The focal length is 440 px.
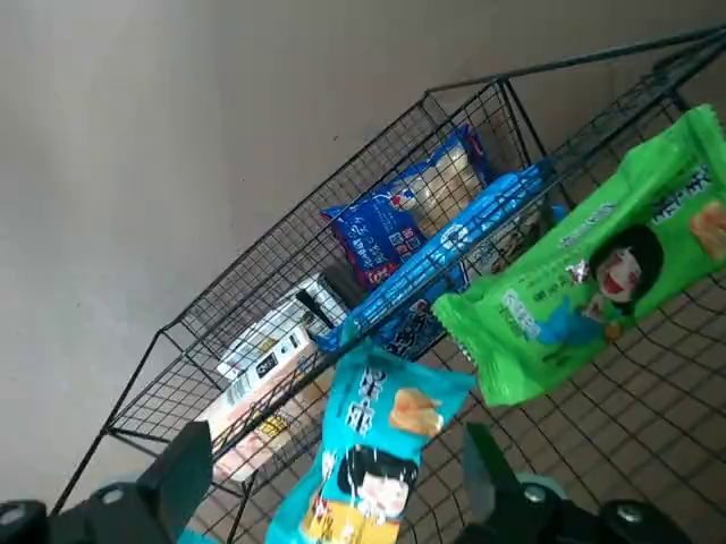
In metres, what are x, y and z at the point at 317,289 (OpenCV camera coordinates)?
(-0.054, 0.018, 0.500)

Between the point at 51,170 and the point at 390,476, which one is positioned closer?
the point at 390,476

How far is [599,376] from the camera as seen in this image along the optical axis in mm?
566

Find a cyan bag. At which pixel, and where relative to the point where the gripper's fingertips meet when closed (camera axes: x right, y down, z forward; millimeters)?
[363, 453], offset (8, 12, 6)

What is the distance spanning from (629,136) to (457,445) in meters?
0.440

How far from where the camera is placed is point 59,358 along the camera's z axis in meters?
0.561

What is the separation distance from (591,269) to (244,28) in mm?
501

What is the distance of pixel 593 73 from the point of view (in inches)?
20.18

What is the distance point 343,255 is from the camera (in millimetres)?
540

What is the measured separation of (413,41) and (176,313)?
43.8 centimetres

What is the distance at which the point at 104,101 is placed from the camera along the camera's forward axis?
1.693 feet

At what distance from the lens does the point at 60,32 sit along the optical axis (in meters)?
0.505

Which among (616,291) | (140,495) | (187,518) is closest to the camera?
(140,495)

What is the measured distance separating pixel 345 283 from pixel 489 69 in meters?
0.306

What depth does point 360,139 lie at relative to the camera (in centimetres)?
52.4

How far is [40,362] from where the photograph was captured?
0.562m

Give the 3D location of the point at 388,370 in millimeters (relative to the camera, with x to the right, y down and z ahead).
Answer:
(9, 36, 167)

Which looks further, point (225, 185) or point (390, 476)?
point (225, 185)
